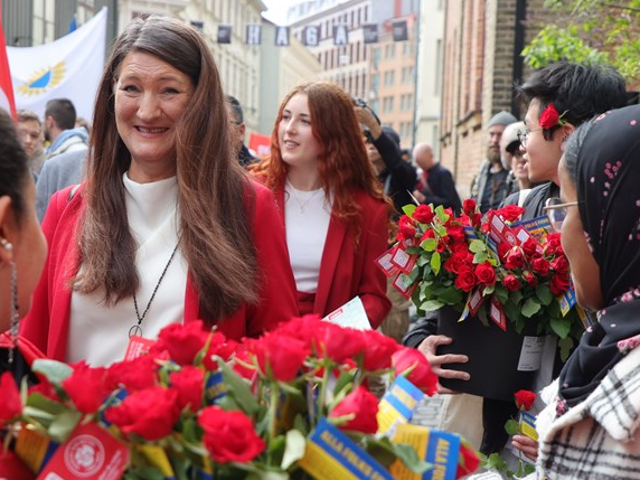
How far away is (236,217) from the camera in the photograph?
2906mm

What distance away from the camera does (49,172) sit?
20.1 ft

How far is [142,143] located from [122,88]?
168 mm

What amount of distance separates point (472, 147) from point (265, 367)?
15.2m

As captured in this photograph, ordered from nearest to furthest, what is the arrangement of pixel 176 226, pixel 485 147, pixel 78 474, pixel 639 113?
pixel 78 474
pixel 639 113
pixel 176 226
pixel 485 147

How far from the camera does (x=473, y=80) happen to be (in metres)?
16.4

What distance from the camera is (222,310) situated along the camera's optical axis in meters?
2.75

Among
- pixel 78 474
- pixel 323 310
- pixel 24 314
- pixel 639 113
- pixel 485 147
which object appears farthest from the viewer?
pixel 485 147

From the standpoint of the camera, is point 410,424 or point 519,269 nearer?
point 410,424

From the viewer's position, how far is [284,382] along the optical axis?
4.71 ft

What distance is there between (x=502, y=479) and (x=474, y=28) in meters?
14.8

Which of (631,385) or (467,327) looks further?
(467,327)

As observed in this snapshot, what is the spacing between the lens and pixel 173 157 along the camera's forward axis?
9.75 ft

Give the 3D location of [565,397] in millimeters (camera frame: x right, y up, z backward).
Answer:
(492, -318, -2195)

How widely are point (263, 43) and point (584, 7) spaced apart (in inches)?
2673

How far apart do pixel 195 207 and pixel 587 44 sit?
6.97m

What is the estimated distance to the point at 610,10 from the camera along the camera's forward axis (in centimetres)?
727

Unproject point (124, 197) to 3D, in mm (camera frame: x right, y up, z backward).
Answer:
(-544, 119, -2952)

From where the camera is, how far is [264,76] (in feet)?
244

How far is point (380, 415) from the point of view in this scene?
5.07 feet

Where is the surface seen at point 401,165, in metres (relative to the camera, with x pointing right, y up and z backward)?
(0.50, 0.46, -6.72)

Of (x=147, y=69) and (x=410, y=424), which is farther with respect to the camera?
(x=147, y=69)

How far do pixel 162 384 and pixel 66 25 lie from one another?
25604 mm
